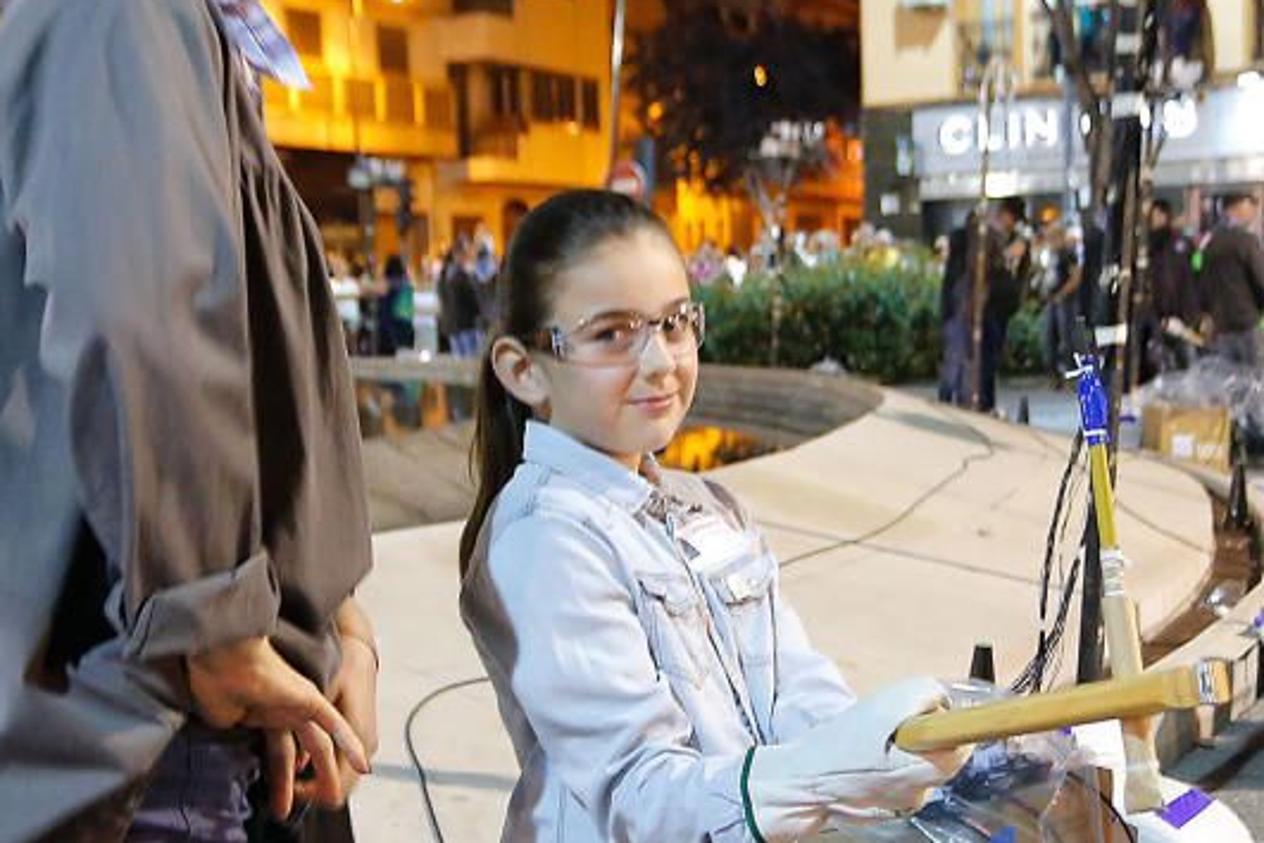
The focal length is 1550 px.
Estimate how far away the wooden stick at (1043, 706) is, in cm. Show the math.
Edges: (894, 740), (1230, 679)
True span ≈ 30.1 cm
Apparent span = √((1230 - 894)² + (740 - 679)²) = 341 px
Depth = focal length × true span / apparent span = 1550 × 30.1 / 341 = 136.8 cm
